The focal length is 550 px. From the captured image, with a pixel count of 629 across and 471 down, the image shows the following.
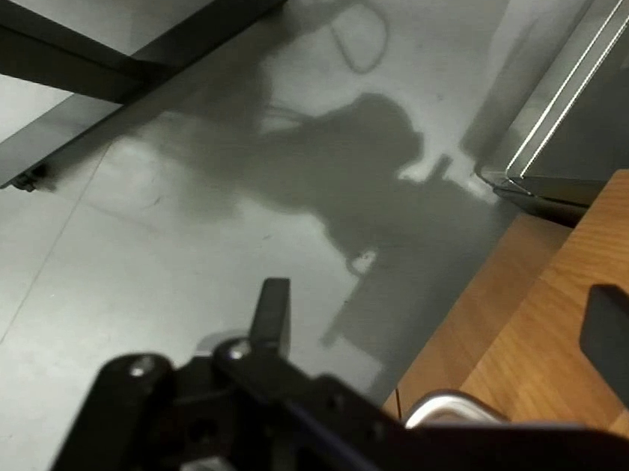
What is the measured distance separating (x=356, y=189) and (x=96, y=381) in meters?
0.924

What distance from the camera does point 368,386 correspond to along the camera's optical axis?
1062 mm

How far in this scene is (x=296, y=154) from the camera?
1.018 m

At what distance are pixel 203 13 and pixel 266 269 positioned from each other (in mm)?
461

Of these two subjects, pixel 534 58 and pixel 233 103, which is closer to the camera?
pixel 534 58

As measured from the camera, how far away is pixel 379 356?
41.45 inches

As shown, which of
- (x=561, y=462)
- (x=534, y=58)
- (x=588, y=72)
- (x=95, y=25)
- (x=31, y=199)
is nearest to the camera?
(x=561, y=462)

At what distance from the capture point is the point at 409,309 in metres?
1.034

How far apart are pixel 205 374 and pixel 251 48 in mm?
958

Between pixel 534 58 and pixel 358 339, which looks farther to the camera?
pixel 358 339

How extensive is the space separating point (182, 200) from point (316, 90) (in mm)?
326

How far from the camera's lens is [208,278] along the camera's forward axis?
107.1 cm

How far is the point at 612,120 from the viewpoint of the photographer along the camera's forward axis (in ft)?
1.507

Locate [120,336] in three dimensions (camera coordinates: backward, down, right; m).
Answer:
(-1.104, 0.201, -0.382)

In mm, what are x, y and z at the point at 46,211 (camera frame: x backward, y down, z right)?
(-1086, -45, -515)

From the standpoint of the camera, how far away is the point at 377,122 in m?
0.990

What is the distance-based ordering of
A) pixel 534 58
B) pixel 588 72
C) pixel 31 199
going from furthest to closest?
pixel 31 199
pixel 534 58
pixel 588 72

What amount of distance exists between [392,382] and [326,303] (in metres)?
0.200

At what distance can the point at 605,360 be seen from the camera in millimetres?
147

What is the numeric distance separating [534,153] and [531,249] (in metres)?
0.159

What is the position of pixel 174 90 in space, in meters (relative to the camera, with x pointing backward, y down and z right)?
(-1.028, -0.266, -0.257)

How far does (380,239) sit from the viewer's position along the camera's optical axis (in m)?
1.023

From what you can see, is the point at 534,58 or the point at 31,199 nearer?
the point at 534,58
